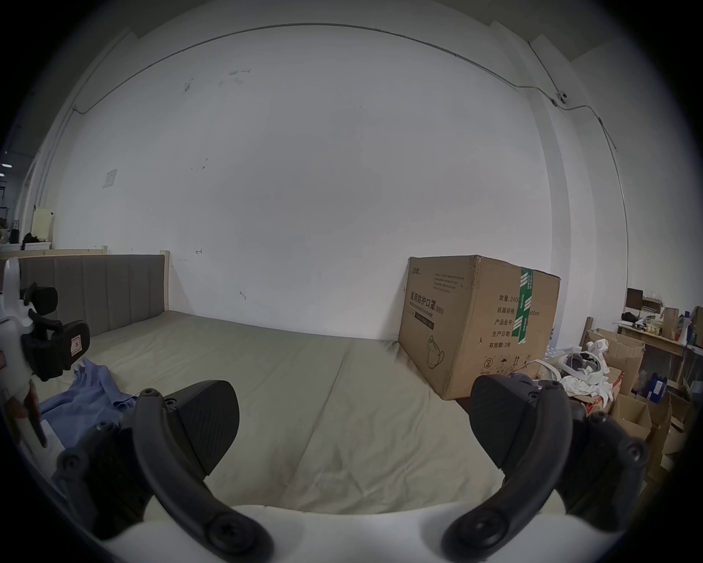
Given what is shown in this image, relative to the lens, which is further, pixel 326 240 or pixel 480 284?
pixel 326 240

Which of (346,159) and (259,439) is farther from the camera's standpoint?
(346,159)

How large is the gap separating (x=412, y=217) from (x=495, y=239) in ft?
2.109

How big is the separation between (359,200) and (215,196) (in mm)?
876

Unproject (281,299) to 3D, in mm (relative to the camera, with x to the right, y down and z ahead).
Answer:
(-387, 97, 1122)

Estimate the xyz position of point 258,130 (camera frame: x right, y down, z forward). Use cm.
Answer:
(-58.3, -95.3, 100.0)

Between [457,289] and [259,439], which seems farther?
[457,289]

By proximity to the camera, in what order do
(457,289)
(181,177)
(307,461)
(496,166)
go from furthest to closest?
(496,166)
(181,177)
(457,289)
(307,461)

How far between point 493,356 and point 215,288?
4.644 feet

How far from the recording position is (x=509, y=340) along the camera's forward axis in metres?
0.590

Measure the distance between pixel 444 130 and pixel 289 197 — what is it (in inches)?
44.83

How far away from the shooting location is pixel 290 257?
1.106 meters

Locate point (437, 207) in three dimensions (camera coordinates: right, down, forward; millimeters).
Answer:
(525, -450, 1143)

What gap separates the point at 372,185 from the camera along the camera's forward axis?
1.104m

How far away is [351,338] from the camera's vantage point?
1.145 metres

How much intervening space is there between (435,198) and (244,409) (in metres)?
1.355

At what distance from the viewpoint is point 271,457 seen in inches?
12.03

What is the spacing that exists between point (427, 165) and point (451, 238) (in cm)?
48.4

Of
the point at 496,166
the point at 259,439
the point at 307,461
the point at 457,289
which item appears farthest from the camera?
the point at 496,166

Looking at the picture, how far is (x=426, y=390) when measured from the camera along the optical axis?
2.163 feet

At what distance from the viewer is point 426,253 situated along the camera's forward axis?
116.8 centimetres

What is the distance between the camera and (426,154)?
1104 millimetres

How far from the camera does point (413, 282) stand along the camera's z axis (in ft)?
3.499
